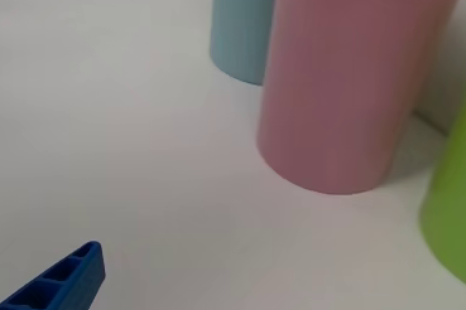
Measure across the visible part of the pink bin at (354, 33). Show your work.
Physical size ≈ 14.0 cm
Edges: (272, 25), (420, 86)
Size in pixels = √((420 − 272)² + (86 − 25)²) = 160 px
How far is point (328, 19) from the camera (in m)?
0.386
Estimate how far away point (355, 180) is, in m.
0.480
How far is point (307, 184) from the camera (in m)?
0.483
